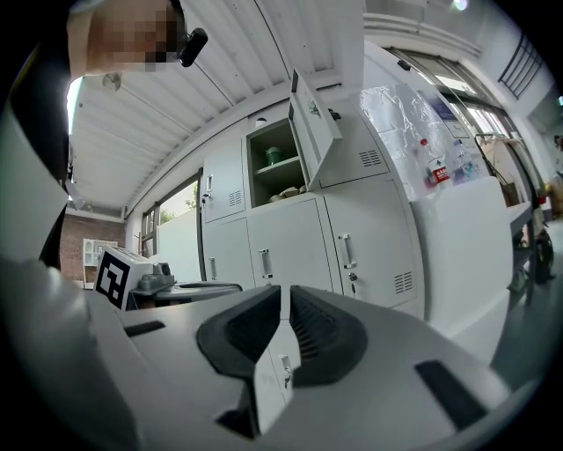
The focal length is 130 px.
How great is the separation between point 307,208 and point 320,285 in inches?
10.73

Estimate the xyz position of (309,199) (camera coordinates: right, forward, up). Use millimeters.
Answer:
(91, 473, 83)

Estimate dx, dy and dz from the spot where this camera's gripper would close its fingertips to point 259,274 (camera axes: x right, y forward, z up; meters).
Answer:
(-0.087, 0.385, -0.148)

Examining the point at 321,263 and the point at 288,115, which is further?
the point at 288,115

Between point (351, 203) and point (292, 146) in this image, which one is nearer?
point (351, 203)

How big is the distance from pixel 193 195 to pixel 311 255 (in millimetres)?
2306

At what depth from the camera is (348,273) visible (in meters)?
0.39

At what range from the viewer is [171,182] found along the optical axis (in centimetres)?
200.2

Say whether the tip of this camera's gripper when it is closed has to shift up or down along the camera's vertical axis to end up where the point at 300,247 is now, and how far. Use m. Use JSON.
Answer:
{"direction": "down", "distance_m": 0.036}

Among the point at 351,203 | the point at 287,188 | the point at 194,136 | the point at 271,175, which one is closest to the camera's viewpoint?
the point at 351,203

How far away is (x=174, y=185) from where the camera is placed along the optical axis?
2120mm

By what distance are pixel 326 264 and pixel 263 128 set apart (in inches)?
27.98

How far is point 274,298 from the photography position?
9.6 centimetres

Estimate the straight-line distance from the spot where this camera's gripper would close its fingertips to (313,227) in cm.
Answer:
36.4

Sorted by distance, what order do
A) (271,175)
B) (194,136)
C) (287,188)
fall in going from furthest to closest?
(194,136)
(287,188)
(271,175)

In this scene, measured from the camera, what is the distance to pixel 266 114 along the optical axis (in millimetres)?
1271

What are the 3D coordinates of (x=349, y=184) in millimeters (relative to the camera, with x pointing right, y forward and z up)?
(231, 434, 134)

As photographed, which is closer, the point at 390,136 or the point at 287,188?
the point at 390,136

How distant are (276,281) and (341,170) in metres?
0.47

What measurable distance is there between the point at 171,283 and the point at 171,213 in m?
3.00

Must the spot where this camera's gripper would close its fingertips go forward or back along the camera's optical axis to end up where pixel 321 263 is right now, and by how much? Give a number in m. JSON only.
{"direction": "forward", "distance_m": 0.320}

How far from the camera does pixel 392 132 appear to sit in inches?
16.61

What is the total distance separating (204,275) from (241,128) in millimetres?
1848

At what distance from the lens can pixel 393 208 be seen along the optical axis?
0.37 m

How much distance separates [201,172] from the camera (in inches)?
74.64

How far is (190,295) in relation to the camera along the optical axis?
0.12 meters

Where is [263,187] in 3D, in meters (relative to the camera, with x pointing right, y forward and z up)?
(-0.107, 0.668, 0.181)
